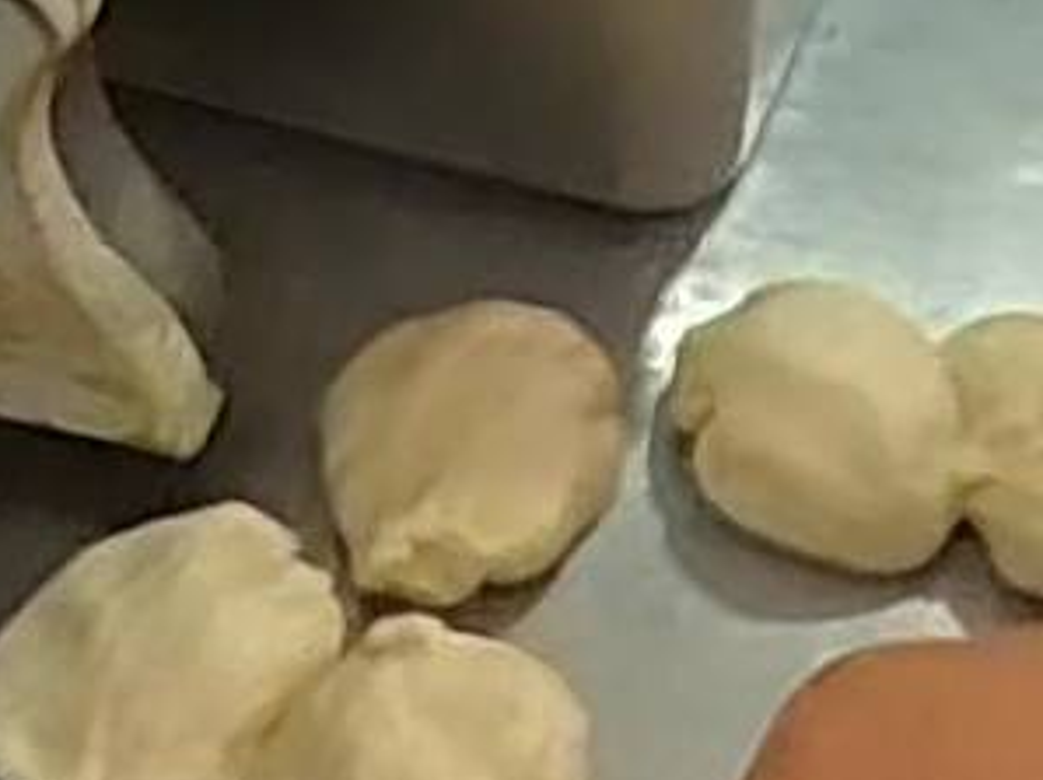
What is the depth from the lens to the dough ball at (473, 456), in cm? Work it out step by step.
Edges: (469, 301), (467, 607)
True size parallel to the image plane ≈ 7.6 cm
Size in pixels = √((469 − 467)² + (607 − 301)²) = 306 px
Focal length ≈ 2460 px
Depth = focal length × true size / size in pixels = 2460 × 7.6 / 306 = 61.1 cm
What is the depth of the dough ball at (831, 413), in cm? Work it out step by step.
Edges: (818, 281), (818, 570)
True size parallel to the image plane ≈ 7.1 cm
Size in pixels = 570 − 281 = 289 px
Depth = focal length × true size / size in pixels = 2460 × 7.1 / 289 = 60.4 cm
